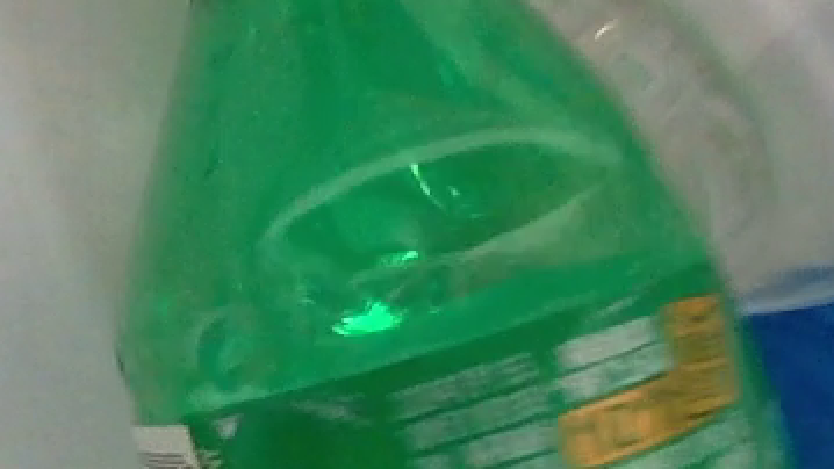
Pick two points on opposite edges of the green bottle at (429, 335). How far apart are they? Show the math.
Actual size ≈ 4.9 cm
Opposite edges: (134, 429), (707, 247)
Size in the image = √((707 - 134)² + (429 - 247)²) = 601 px
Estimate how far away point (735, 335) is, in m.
0.074
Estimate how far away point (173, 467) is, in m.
0.072
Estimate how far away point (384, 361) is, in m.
0.062
